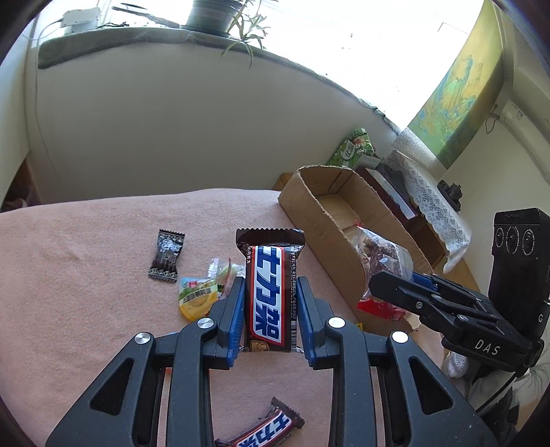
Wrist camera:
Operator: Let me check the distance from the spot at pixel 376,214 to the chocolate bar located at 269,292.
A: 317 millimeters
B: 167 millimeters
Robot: A
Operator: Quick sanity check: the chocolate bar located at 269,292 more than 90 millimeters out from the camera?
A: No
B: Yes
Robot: B
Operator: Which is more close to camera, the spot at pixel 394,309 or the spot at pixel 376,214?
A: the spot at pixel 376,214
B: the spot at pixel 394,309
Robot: B
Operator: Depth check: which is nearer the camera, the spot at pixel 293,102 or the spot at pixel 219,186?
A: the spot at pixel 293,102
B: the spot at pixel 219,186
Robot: A
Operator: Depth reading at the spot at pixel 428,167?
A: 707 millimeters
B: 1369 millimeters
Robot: B
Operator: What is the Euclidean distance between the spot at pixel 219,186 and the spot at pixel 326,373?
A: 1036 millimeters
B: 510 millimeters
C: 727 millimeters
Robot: C
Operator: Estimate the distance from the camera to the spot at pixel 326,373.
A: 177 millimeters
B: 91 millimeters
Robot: A
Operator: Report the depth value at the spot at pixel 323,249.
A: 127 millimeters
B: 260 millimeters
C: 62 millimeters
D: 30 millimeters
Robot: B
